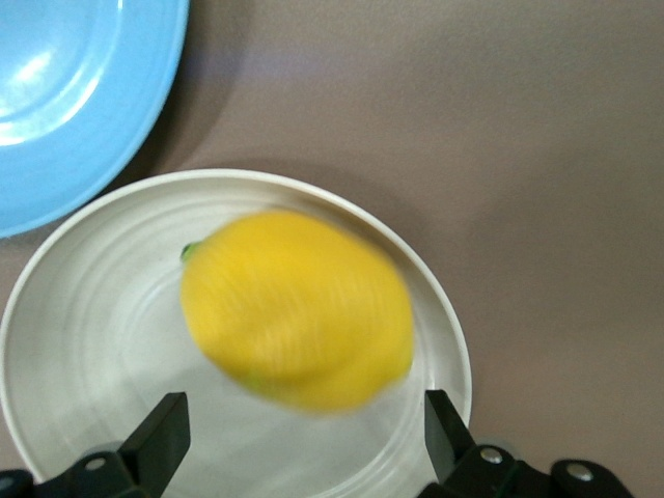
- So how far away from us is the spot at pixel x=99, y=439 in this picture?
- about 20.4 cm
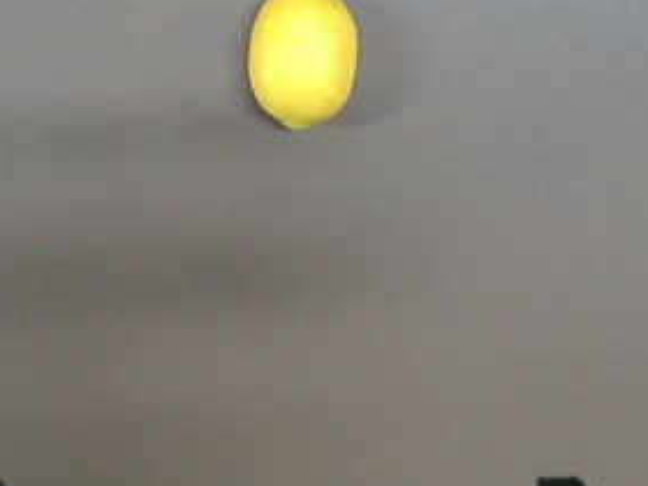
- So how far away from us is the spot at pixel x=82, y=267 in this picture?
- about 61.7 cm
